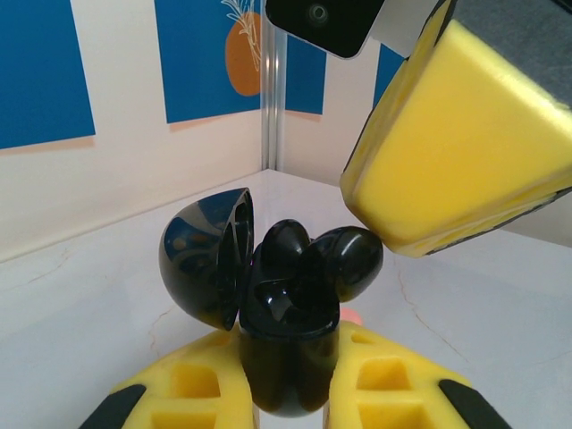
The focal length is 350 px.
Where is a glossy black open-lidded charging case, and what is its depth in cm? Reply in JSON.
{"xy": [284, 288], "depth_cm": 7.7}
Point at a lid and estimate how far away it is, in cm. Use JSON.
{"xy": [207, 241], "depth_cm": 6.4}
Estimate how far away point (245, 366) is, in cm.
6.9
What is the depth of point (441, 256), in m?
0.473
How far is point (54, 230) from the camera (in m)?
0.494
